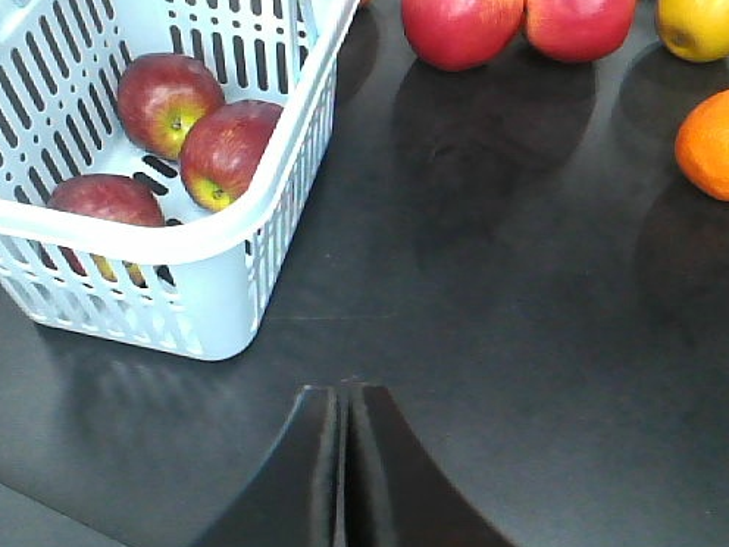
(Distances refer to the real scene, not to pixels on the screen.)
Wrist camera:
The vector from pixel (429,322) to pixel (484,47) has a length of 24 cm.
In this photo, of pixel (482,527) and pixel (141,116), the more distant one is pixel (141,116).
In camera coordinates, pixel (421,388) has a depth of 43 cm.
